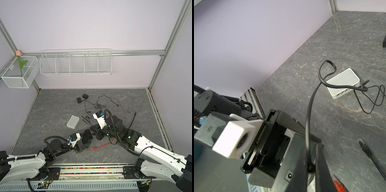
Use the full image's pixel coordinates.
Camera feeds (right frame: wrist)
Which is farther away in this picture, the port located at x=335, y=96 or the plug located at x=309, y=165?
the port
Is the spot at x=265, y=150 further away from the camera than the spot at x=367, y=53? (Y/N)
N
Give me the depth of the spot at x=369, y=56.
around 35.3 centimeters
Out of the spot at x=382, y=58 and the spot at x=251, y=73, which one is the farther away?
the spot at x=251, y=73
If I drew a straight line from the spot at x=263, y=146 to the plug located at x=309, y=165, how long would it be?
around 13.1 centimeters
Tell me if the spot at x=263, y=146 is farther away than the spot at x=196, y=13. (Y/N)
N
